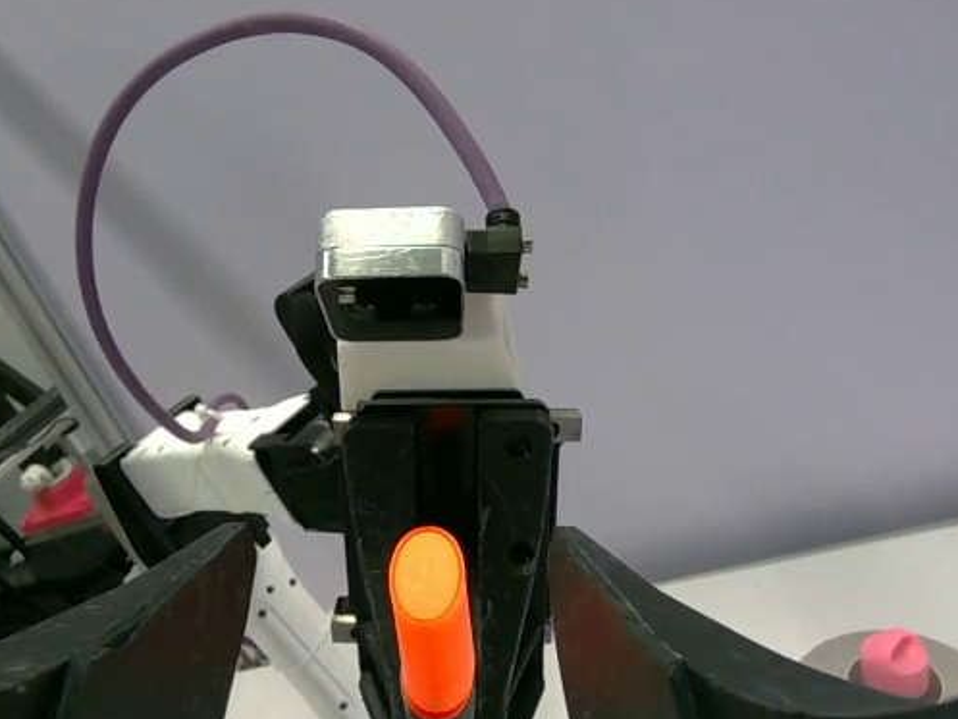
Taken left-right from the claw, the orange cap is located 0.7 cm to the right.
